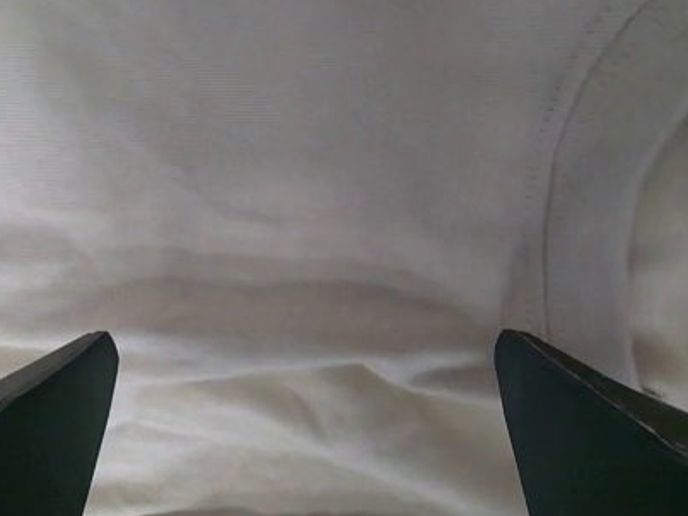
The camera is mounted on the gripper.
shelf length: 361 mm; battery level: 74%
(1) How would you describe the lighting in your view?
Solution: Dim and soft
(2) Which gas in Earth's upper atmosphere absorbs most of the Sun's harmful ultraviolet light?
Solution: Ozone absorbs most of the Sun's harmful ultraviolet light.
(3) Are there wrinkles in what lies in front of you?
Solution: Yes, there are
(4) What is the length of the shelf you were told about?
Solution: The shelf is 361 mm long.
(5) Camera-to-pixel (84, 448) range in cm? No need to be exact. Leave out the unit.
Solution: 13
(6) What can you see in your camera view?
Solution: Pale, stitched fabric and two dark gripper fingers
